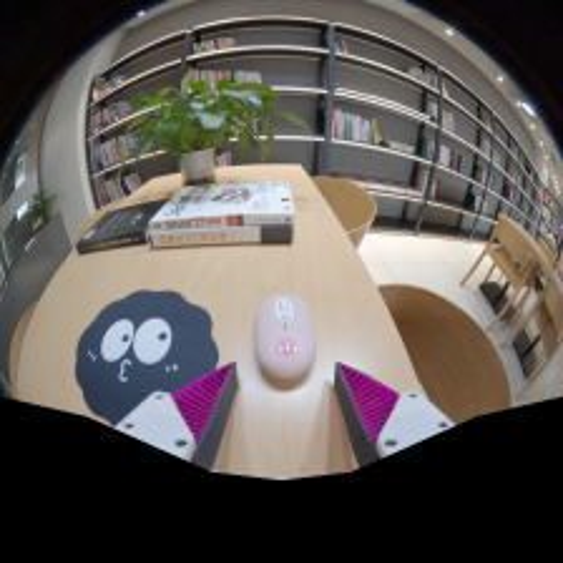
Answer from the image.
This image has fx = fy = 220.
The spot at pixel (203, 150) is 137 mm above the tabletop.
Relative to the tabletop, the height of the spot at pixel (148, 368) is 0 mm.
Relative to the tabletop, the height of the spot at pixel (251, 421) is 0 mm.
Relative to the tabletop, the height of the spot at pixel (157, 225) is 45 mm.
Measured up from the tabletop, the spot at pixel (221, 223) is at 40 mm.
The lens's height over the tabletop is 204 mm.
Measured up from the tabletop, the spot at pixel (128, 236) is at 22 mm.
